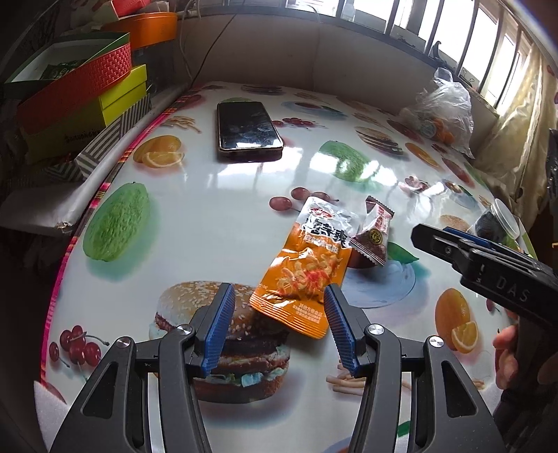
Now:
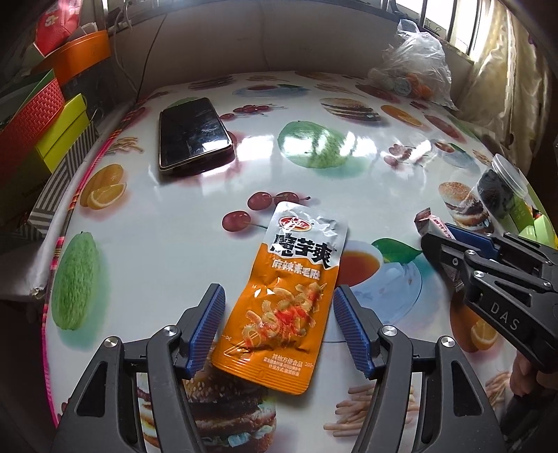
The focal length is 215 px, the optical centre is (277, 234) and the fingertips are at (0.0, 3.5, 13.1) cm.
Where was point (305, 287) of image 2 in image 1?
[327, 257]
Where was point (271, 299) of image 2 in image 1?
[302, 261]
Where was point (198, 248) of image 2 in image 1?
[246, 217]
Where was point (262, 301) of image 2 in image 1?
[295, 262]
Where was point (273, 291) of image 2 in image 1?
[304, 255]
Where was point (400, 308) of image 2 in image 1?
[395, 294]
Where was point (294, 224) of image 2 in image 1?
[321, 213]
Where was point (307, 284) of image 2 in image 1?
[329, 255]
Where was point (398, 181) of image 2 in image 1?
[408, 205]
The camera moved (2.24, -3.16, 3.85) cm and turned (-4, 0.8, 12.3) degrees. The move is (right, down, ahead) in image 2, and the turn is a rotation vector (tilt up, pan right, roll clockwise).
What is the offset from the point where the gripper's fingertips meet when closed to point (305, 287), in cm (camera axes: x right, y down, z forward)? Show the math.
Same point in image 1: (327, 257)
Lens distortion: small
Without the rotation = (327, 257) rotated by (4, -0.8, -12.3) degrees = (326, 231)
Parallax in y = 231 - 287 = -56 px
Pixels from centre = 231 - 234 = -3 px
Depth = (focal length × move down - pixels from centre × move ahead) / parallax = (215 × (-3.16) - (-3) × 3.85) / (-56) = (-679.4 - (-11.55)) / (-56) = -667.85 / (-56) = 11.9 cm
Right of the camera = (x - centre x) × depth / focal length = (305 - 277) × 11.9 / 215 = 1.5 cm
Down from the camera = (y - centre y) × depth / focal length = (287 - 234) × 11.9 / 215 = 2.9 cm
From the fingertips = (right, down, depth) - fingertips = (1.5, 2.9, 11.9) - (0.0, 3.5, 13.1) = (1.5, -0.6, -1.2) cm
If I closed now, would that point be between the fingertips? yes
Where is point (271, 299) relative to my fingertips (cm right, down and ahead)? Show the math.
Same point in image 1: (302, 261)
Lens distortion: small
Without the rotation = (302, 261) rotated by (4, -0.8, -12.3) degrees = (302, 240)
Parallax in y = 240 - 299 = -59 px
Pixels from centre = 240 - 234 = 6 px
Depth = (focal length × move down - pixels from centre × move ahead) / parallax = (215 × (-3.16) - 6 × 3.85) / (-59) = (-679.4 - 23.1) / (-59) = -702.5 / (-59) = 11.9 cm
Right of the camera = (x - centre x) × depth / focal length = (271 - 277) × 11.9 / 215 = -0.3 cm
Down from the camera = (y - centre y) × depth / focal length = (299 - 234) × 11.9 / 215 = 3.6 cm
From the fingertips = (right, down, depth) - fingertips = (-0.3, 3.6, 11.9) - (0.0, 3.5, 13.1) = (-0.3, 0.1, -1.2) cm
If I closed now, would that point be between the fingertips? yes
